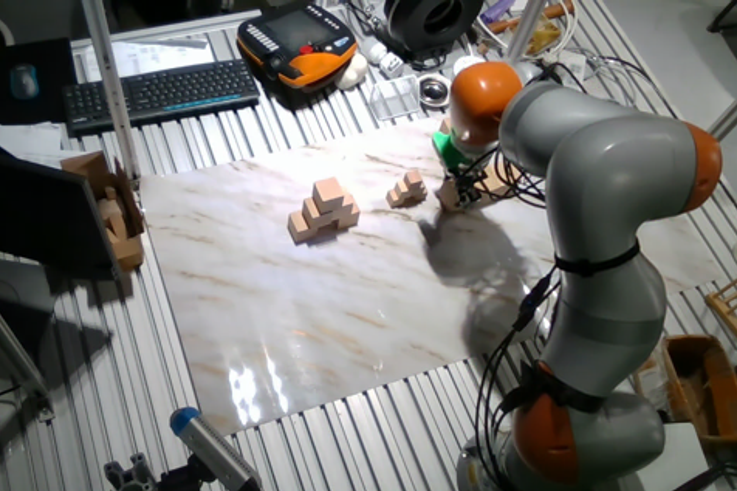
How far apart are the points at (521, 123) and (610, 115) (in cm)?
12.3
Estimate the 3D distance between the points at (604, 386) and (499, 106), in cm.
48.9
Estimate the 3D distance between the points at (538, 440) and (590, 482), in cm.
9.3
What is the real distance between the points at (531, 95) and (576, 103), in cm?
7.5
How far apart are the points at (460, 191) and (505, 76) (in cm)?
36.3
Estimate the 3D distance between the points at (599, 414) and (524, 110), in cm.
44.3
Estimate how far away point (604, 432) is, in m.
0.95
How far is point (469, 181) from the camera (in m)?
1.44
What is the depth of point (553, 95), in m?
1.00
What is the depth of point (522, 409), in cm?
98.4
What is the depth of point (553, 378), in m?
0.95
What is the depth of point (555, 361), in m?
0.96
